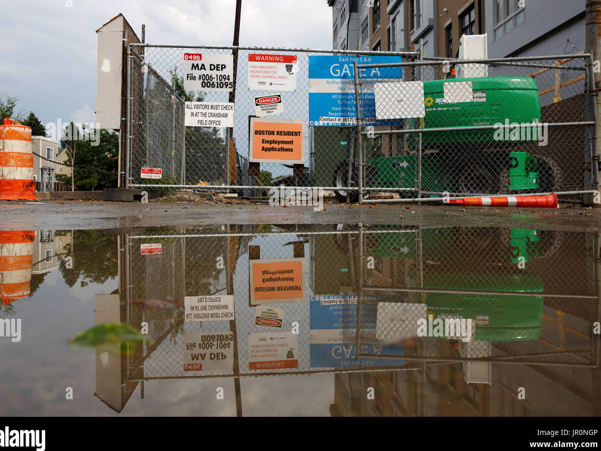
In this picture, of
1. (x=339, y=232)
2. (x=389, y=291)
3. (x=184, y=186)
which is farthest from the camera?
(x=184, y=186)

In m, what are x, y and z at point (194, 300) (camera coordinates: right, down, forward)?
(-0.45, 0.32, 2.07)

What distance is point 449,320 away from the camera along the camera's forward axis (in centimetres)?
185

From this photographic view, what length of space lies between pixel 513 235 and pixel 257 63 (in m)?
5.64

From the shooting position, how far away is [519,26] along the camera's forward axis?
55.8ft

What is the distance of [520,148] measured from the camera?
939 cm

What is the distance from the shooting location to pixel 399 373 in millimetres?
1333

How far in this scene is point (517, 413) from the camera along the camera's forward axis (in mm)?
1123

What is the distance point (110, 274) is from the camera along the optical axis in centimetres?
255

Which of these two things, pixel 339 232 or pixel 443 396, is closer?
pixel 443 396

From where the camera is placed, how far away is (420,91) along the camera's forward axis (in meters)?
8.16

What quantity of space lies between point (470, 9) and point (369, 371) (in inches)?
926

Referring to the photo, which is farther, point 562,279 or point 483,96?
point 483,96

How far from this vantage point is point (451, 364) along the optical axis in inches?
53.8

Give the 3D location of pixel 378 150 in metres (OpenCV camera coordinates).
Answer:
(1.55, -1.50, 9.71)

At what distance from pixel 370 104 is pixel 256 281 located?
675 centimetres

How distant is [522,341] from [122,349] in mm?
1264

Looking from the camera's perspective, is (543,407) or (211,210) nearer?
(543,407)

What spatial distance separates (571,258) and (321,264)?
1598 millimetres

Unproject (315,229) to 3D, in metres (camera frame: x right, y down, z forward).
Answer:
(0.15, 0.04, 4.91)

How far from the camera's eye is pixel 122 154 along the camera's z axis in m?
8.96

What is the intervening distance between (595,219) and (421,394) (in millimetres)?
5864

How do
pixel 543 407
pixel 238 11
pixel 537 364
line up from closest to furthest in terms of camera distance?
pixel 543 407
pixel 537 364
pixel 238 11
